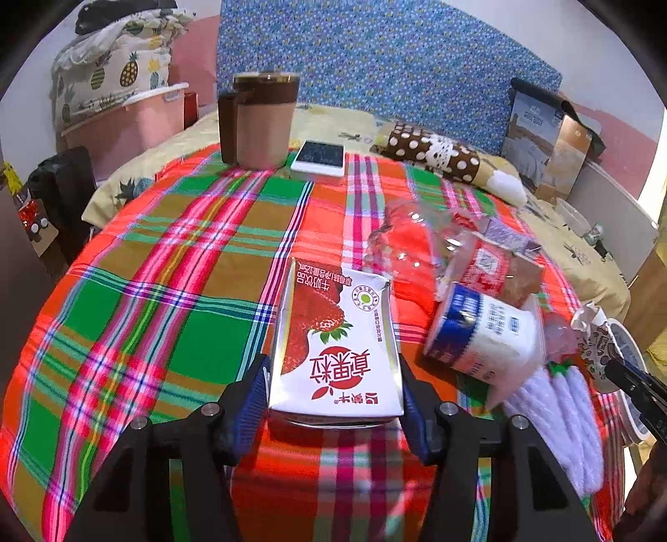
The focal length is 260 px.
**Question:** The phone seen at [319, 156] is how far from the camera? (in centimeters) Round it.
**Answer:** 33cm.

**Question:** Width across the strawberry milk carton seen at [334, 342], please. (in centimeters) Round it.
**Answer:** 5cm.

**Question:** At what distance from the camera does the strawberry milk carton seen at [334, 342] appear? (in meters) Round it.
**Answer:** 0.10m.

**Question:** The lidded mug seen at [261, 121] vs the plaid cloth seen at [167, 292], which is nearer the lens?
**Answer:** The plaid cloth.

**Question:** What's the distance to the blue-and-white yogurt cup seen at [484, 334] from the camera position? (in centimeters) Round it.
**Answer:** 12cm.

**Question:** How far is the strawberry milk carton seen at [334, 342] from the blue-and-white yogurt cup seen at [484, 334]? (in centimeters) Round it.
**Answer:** 8cm.

